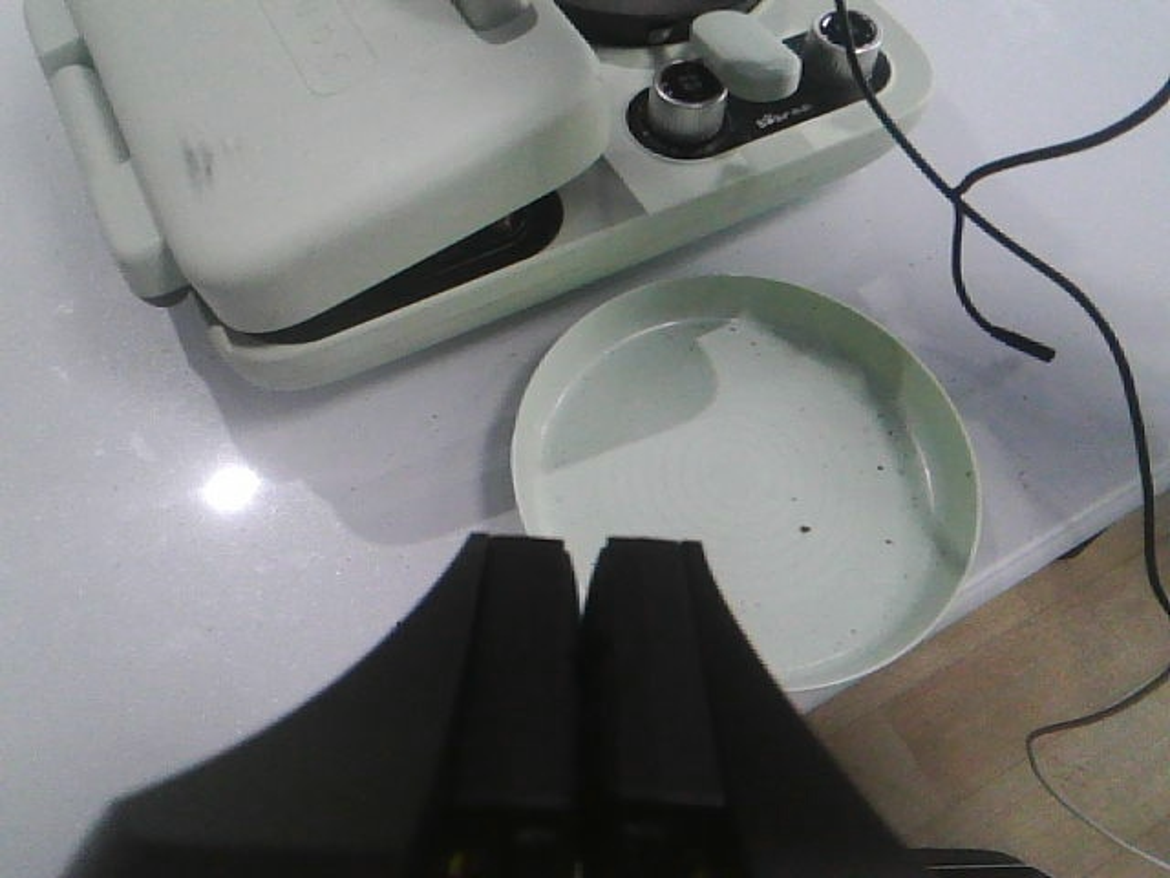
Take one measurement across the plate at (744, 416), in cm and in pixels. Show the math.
Physical size ≈ 18.4 cm
Opposite edges: (545, 358), (963, 573)
Size in pixels = √((963 − 545)² + (573 − 358)²) = 470 px
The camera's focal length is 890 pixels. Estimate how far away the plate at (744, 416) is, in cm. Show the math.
Depth = focal length × physical size ÷ size in pixels = 890 × 18.4 ÷ 470 = 34.8 cm
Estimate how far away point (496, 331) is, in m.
0.41
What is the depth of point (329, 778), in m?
0.07
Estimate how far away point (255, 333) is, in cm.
33.0
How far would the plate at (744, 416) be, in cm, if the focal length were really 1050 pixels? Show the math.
Depth = focal length × physical size ÷ size in pixels = 1050 × 18.4 ÷ 470 = 41.1 cm
